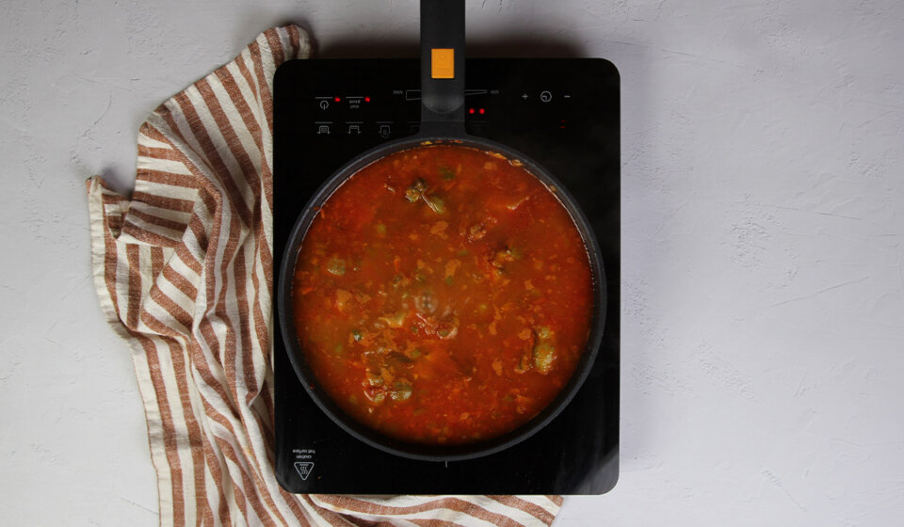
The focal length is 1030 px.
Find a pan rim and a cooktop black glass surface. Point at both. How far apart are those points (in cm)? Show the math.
Pan rim: pixel (427, 448), depth ≈ 82.2 cm
Cooktop black glass surface: pixel (503, 115), depth ≈ 83.9 cm
Offset in the image plane ≈ 27.7 cm
Depth offset = 83.9 − 82.2 = 1.7 cm
Straight-line distance = √(offset in the image plane² + depth offset²) = √(27.7² + 1.7²) = 27.8 cm
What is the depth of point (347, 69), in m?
0.847
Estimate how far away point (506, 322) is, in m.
0.819
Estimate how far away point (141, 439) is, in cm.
93.3
